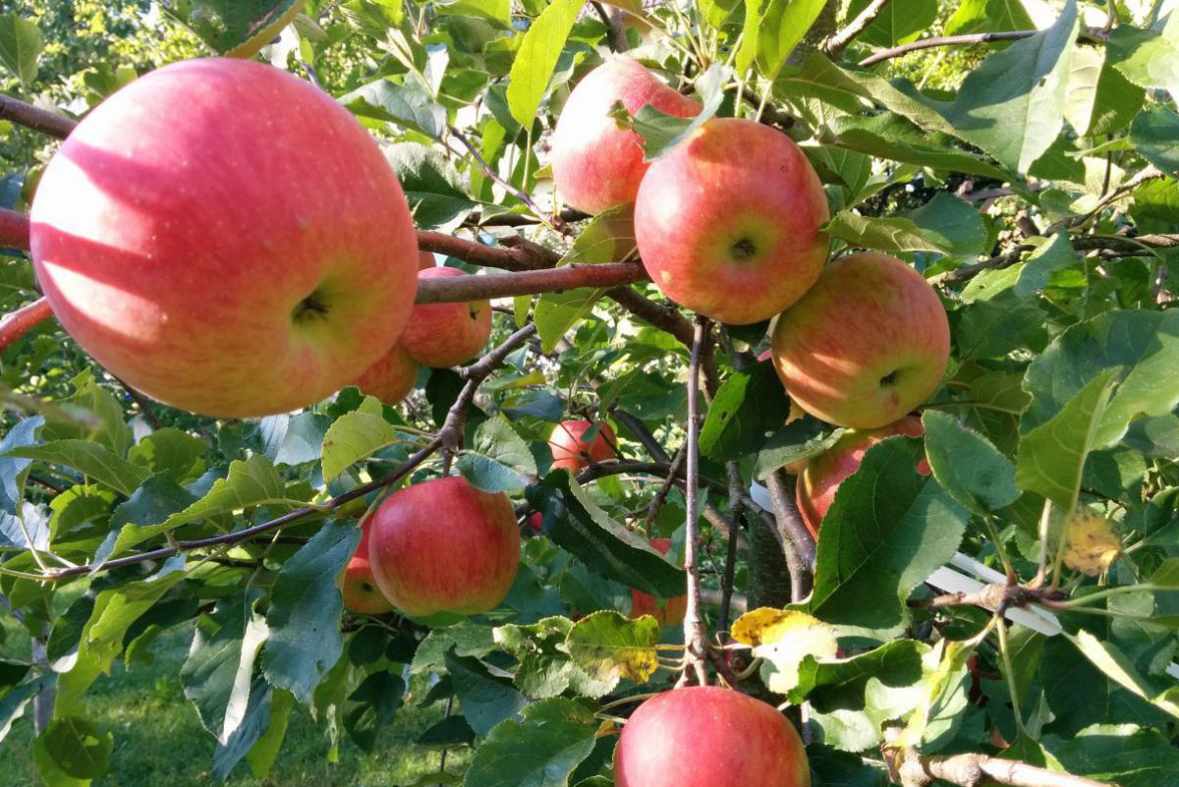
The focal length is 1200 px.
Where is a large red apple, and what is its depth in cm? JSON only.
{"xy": [225, 238], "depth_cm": 27.2}
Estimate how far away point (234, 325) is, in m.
0.277
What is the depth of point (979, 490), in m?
0.331
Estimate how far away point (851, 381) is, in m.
0.408
